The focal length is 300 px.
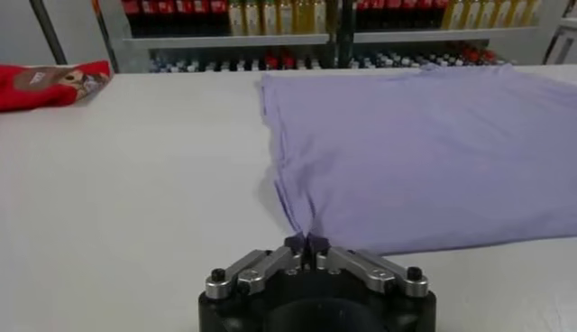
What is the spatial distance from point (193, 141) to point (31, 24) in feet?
6.81

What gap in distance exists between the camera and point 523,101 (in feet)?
1.56

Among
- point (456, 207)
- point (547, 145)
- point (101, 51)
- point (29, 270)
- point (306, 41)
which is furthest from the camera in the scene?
point (101, 51)

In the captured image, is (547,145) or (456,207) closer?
(456,207)

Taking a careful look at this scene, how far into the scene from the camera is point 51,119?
0.44 m

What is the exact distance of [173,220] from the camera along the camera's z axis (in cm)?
27.3

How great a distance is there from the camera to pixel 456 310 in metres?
0.20

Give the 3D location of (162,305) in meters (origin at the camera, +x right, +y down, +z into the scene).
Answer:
(-0.088, 0.094, 0.207)

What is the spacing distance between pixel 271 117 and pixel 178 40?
3.395ft

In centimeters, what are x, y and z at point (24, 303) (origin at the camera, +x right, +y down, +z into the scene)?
(-18.6, 9.3, 20.8)

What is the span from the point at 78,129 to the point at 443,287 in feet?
1.57

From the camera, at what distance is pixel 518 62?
1.48 meters

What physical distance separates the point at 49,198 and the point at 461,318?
1.249 ft

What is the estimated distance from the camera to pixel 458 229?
0.26 meters

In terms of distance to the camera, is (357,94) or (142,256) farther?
(357,94)

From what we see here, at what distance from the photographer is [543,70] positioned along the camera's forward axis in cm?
61.6

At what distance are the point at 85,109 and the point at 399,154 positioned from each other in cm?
47.9

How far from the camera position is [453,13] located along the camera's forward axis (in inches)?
51.79

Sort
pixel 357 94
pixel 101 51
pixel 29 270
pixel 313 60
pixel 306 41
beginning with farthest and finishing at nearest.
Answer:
pixel 101 51
pixel 313 60
pixel 306 41
pixel 357 94
pixel 29 270

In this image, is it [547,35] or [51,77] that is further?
[547,35]

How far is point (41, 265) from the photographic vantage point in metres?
0.23

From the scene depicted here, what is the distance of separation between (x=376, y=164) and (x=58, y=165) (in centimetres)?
37.3

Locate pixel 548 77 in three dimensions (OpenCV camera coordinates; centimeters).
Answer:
(50.5, -18.1, 57.2)
